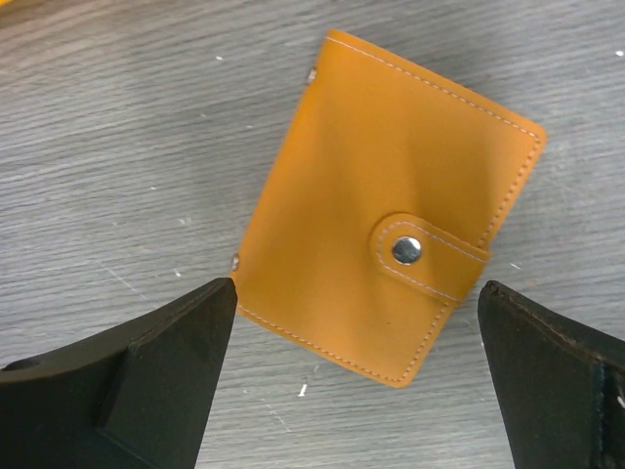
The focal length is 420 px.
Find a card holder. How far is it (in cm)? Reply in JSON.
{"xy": [408, 155], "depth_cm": 13.2}
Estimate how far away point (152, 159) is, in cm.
16.2
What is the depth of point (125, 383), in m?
0.081
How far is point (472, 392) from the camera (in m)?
0.173
